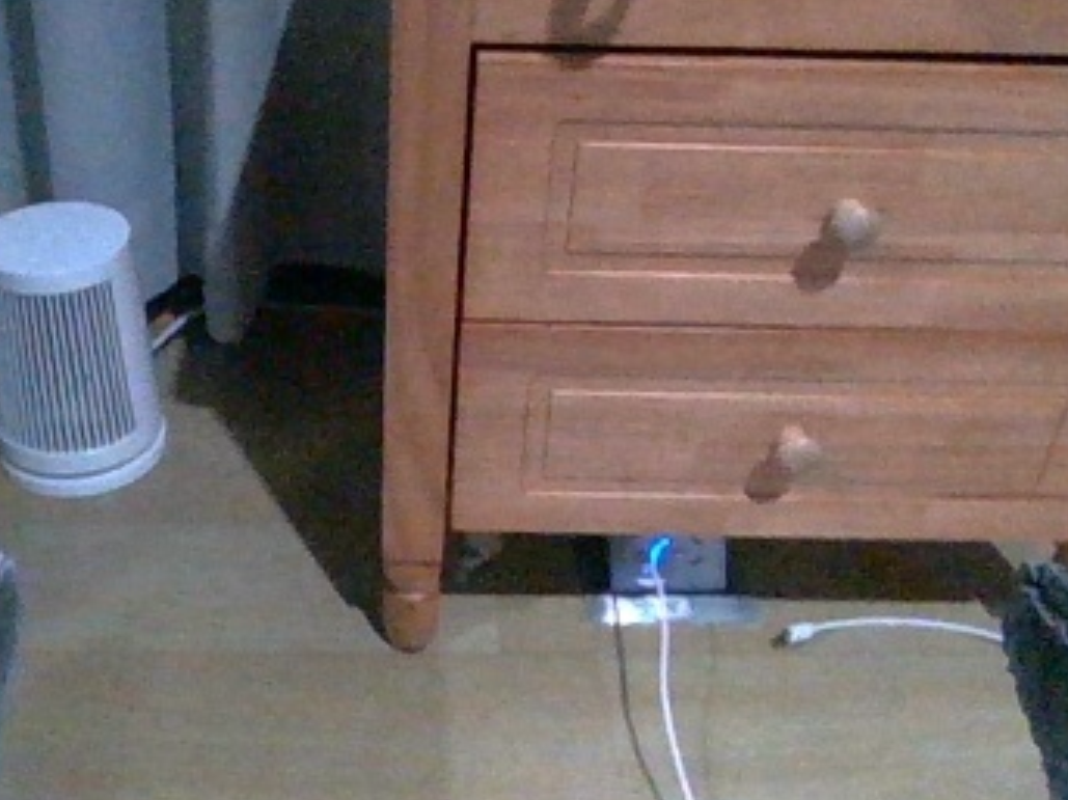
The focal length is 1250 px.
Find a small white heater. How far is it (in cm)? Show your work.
Location: (63, 350)
Opposite edges: (42, 203), (90, 491)
Apparent span = sqrt((90 - 42)^2 + (491 - 203)^2) = 292 px
Actual span ≈ 22.9 cm
Depth = focal length * actual span / apparent span = 1250 * 22.9 / 292 = 98.0 cm
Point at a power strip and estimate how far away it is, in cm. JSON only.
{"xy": [661, 592], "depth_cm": 82.1}
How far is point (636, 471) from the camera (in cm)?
70.2
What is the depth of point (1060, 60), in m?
0.582
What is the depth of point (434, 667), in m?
0.804
